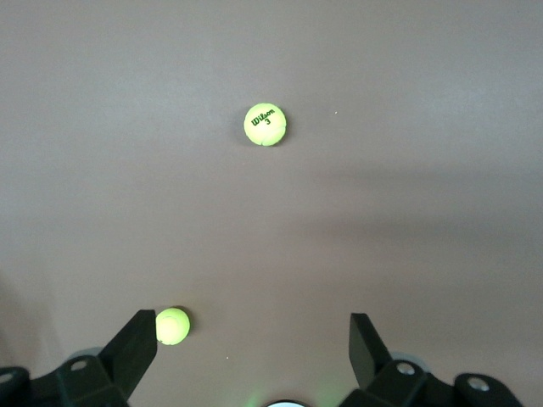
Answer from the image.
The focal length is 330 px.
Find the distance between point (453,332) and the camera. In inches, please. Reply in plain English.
The camera's distance to point (453,332) comes out to 25 inches.
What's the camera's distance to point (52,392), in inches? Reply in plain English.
The estimated depth of point (52,392) from the camera is 4 inches.
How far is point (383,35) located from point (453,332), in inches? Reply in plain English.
Point (383,35) and point (453,332) are 23 inches apart.
